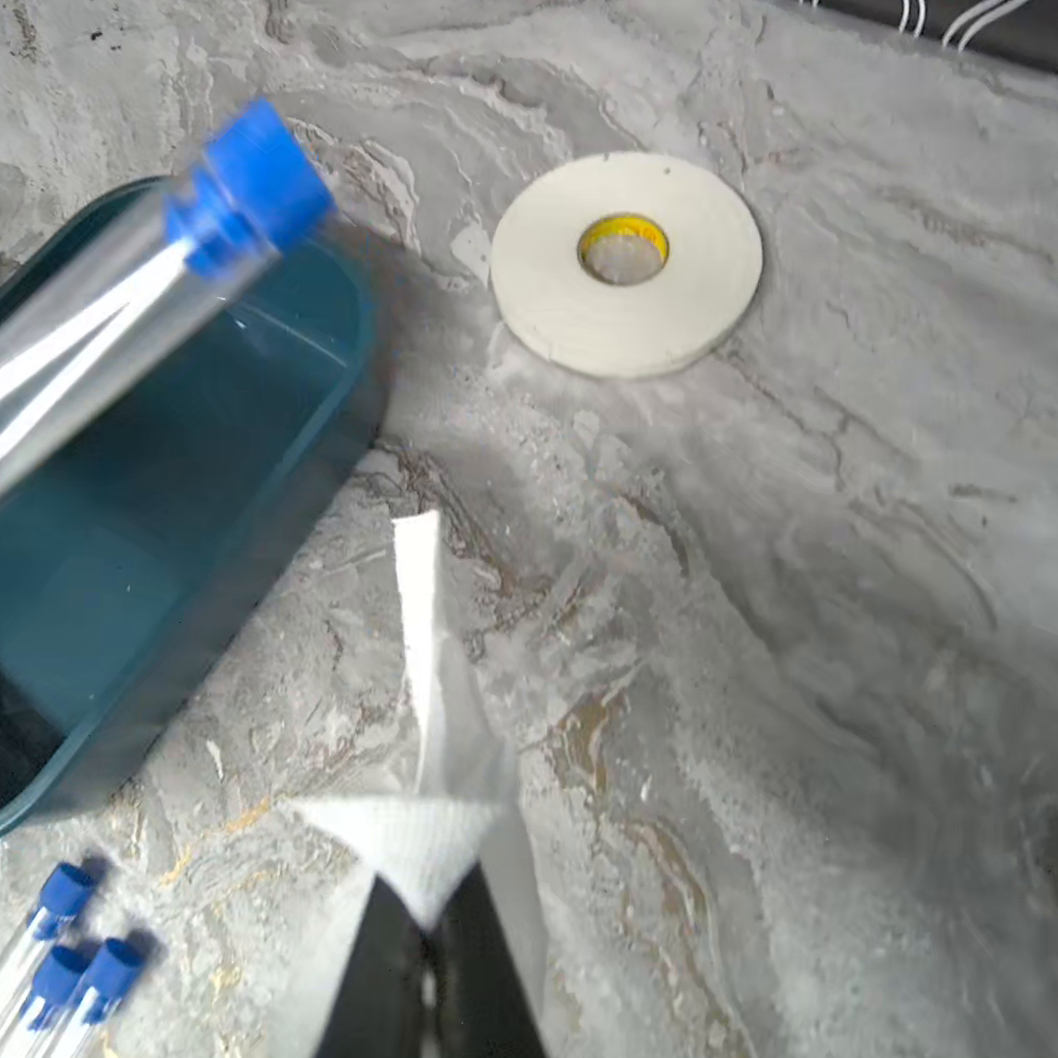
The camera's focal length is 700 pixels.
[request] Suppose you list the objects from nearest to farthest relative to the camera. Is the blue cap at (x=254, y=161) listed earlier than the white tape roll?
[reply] yes
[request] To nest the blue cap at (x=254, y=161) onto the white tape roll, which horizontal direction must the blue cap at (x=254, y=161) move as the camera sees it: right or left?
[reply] right
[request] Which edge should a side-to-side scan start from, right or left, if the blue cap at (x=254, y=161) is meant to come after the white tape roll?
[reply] right
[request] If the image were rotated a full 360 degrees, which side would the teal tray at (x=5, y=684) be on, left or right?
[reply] left
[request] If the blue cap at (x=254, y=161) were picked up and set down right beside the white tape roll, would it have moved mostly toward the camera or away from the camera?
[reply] away from the camera
